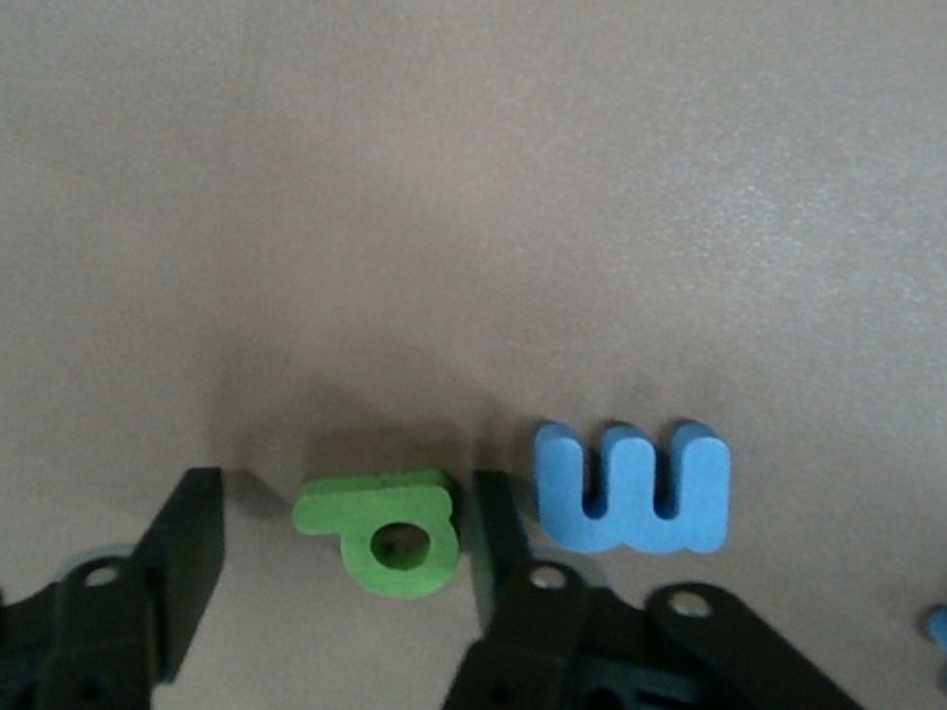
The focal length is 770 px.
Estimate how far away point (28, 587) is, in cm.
16.5
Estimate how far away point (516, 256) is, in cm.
14.7
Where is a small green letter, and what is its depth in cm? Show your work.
Position in the image: (392, 520)
Edges: (372, 477), (383, 594)
Span in pixels = sqrt((383 - 372)**2 + (594 - 477)**2) = 118 px
Real span ~ 2.4 cm
Distance from the camera = focal length * real span / span in pixels = 770 * 2.4 / 118 = 15.7 cm
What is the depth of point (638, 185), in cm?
14.3
